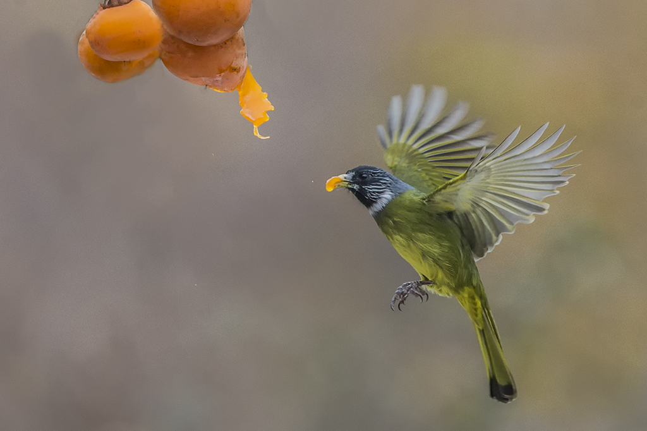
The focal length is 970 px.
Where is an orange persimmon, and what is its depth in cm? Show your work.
Location: (207, 61)
Edges: (160, 55), (246, 66)
Apparent size = √((246 - 160)² + (66 - 55)²) = 87 px
True size ≈ 6.0 cm
Distance from the camera = focal length × true size / apparent size = 970 × 6.0 / 87 = 66.9 cm
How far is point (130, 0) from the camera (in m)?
0.645
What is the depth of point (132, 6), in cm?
64.1
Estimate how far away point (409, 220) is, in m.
0.960
